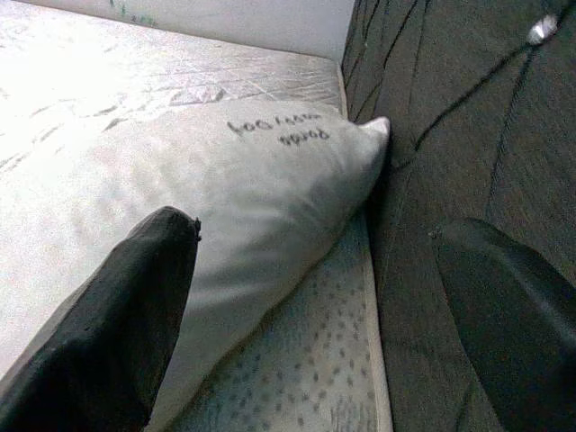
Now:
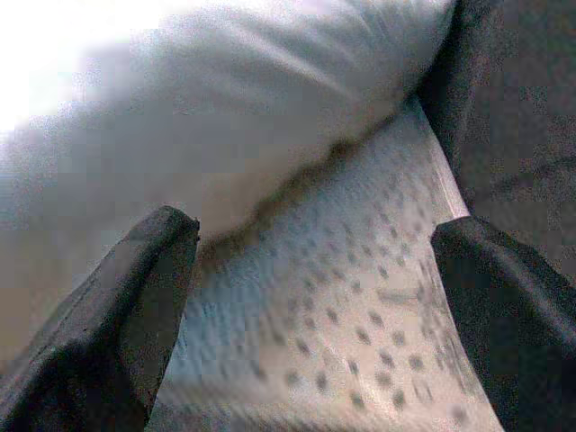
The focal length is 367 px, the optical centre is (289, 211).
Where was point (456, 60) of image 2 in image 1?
[383, 204]
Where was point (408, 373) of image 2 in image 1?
out of view
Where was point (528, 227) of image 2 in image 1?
[407, 395]
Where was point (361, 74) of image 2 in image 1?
[288, 258]
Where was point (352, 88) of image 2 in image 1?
[279, 275]
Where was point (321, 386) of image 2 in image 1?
out of view
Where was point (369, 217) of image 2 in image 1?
[299, 362]
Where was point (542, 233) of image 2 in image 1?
[413, 406]
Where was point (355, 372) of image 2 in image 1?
out of view
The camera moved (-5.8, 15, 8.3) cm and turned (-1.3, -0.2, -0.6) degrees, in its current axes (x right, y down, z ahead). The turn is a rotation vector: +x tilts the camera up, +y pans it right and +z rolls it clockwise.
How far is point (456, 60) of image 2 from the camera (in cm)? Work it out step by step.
In image 1: (383, 204)
Lens distortion: small
Without the rotation = (383, 204) rotated by (1.3, 0.2, 0.6) degrees = (385, 197)
Disparity in y = 197 − 60 = 137 px
Pixels from centre = 197 − 211 = -14 px
Depth = (focal length × move down − pixels from centre × move ahead) ÷ disparity = (367 × 15 − (-14) × 8.3) ÷ 137 = (5505 − (-116.2)) ÷ 137 = 5621.2 ÷ 137 = 41.0 cm
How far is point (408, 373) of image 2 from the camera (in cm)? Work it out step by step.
In image 1: out of view, so can't triangulate
Depth by eye ≈ 21.3 cm
